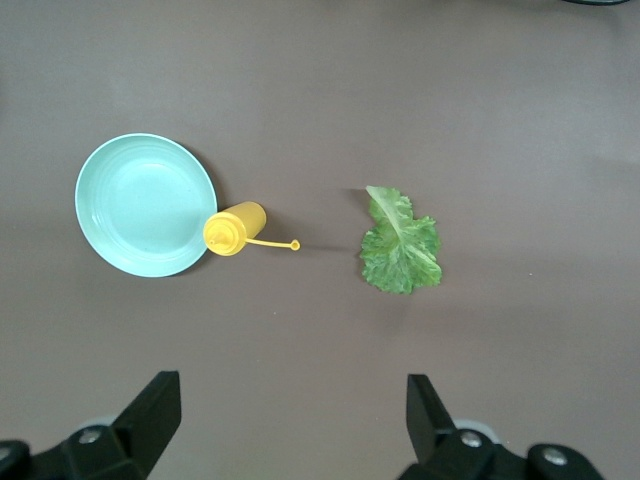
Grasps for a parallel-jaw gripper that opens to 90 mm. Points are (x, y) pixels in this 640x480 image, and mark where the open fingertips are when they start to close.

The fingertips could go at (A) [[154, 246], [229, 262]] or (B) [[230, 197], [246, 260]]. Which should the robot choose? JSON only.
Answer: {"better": "B", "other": "slips"}

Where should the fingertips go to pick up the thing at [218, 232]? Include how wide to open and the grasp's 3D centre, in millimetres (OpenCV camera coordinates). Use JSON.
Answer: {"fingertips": [[211, 206], [247, 255]], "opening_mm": 68, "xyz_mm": [-104, -12, 434]}

